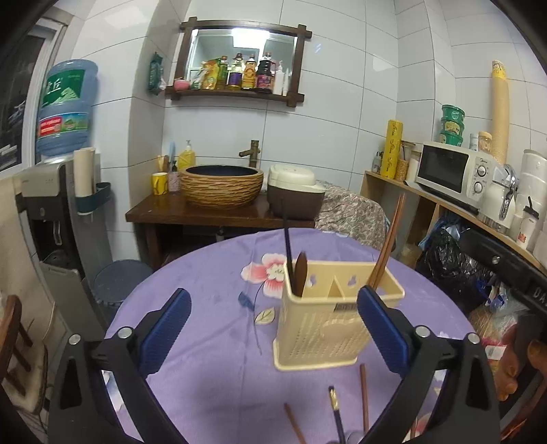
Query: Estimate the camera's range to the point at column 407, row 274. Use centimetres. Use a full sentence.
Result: In this image, the depth of the point at column 407, row 274 is roughly 50.4 centimetres.
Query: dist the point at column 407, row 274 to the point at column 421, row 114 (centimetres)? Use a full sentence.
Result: distance from the point at column 407, row 274 to the point at column 421, row 114 is roughly 103.8 centimetres
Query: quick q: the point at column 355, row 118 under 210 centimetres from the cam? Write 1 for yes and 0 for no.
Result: 1
